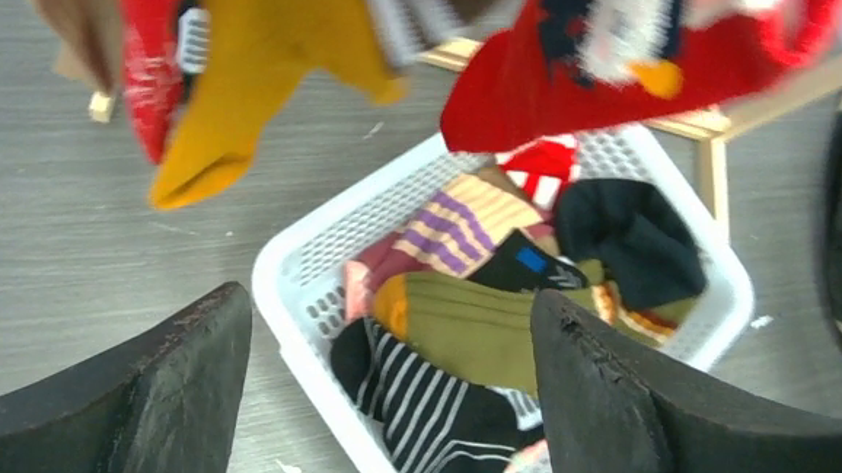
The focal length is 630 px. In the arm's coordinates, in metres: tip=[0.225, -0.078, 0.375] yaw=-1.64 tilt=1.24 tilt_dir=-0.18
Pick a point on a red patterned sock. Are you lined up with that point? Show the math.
Red patterned sock: pixel (641, 10)
Going straight down, the gripper lands at: (245, 396)
Offset right in the image ≈ 0.029 m
Offset up in the image ≈ 0.043 m
Image right, in the arm's axes = (cos(yaw), sin(yaw)) = (cos(-1.64), sin(-1.64)) = (-0.069, -0.998)
Image up, in the arm's axes = (-sin(yaw), cos(yaw)) = (0.998, -0.069)
Move = offset right × image right + offset up × image up = 0.029 × (-0.069, -0.998) + 0.043 × (0.998, -0.069) = (0.041, -0.032) m
Goal = tip + move = (0.225, -0.078) + (0.041, -0.032) = (0.266, -0.110) m
Distance to move = √(0.041² + (-0.032)²) = 0.052 m
Lined up (within 0.02 m)? 0.052 ≥ 0.02, so no
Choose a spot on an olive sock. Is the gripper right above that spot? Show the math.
Olive sock: pixel (481, 323)
Going straight down, the gripper lands at: (245, 396)
Offset right in the image ≈ 0.159 m
Offset up in the image ≈ 0.051 m
Image right, in the arm's axes = (cos(yaw), sin(yaw)) = (cos(-1.64), sin(-1.64)) = (-0.069, -0.998)
Image up, in the arm's axes = (-sin(yaw), cos(yaw)) = (0.998, -0.069)
Move = offset right × image right + offset up × image up = 0.159 × (-0.069, -0.998) + 0.051 × (0.998, -0.069) = (0.040, -0.162) m
Goal = tip + move = (0.225, -0.078) + (0.040, -0.162) = (0.265, -0.240) m
Distance to move = √(0.040² + (-0.162)²) = 0.167 m
Lined up (within 0.02 m)? 0.167 ≥ 0.02, so no
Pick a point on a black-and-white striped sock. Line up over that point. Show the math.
Black-and-white striped sock: pixel (437, 403)
Going straight down, the gripper lands at: (245, 396)
Offset right in the image ≈ 0.128 m
Offset up in the image ≈ -0.006 m
Image right, in the arm's axes = (cos(yaw), sin(yaw)) = (cos(-1.64), sin(-1.64)) = (-0.069, -0.998)
Image up, in the arm's axes = (-sin(yaw), cos(yaw)) = (0.998, -0.069)
Move = offset right × image right + offset up × image up = 0.128 × (-0.069, -0.998) + (-0.006) × (0.998, -0.069) = (-0.015, -0.127) m
Goal = tip + move = (0.225, -0.078) + (-0.015, -0.127) = (0.210, -0.205) m
Distance to move = √((-0.015)² + (-0.127)²) = 0.128 m
Already lined up (within 0.02 m)? 0.128 ≥ 0.02, so no
